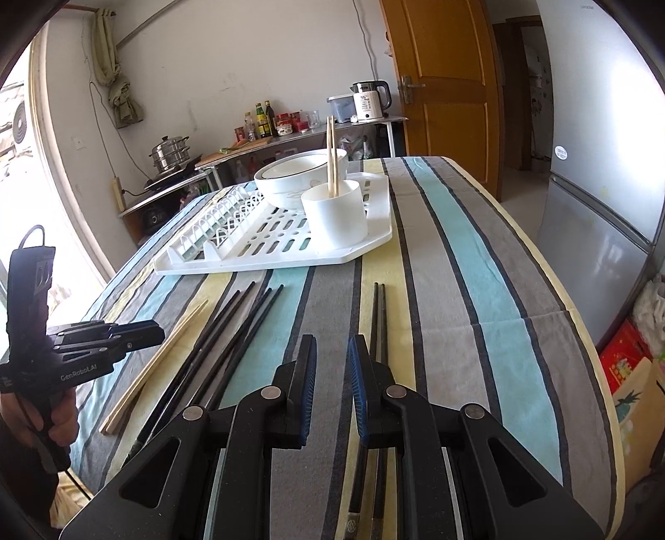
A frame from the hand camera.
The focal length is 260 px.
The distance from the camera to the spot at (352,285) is 25.3 cm.
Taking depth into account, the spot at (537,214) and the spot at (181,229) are 229.3 cm apart.
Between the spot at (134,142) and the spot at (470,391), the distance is 228.2 cm.
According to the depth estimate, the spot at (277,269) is 30.1 cm from the camera.
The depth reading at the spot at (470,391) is 14.6 cm.
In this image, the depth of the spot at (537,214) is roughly 151.6 cm.
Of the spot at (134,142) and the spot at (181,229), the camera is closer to the spot at (181,229).
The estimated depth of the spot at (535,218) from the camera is 147.7 cm.
